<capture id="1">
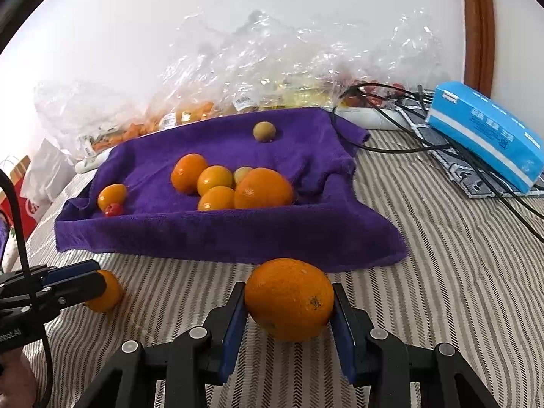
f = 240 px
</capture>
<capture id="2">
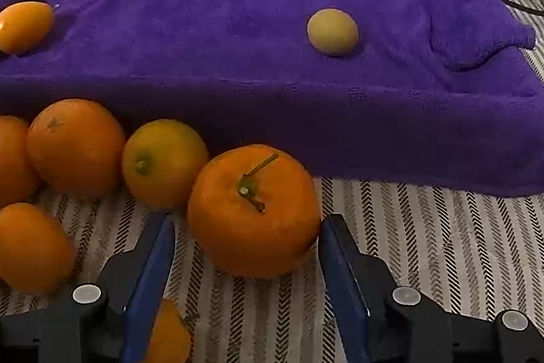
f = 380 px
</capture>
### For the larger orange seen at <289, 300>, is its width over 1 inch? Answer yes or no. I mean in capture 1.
yes

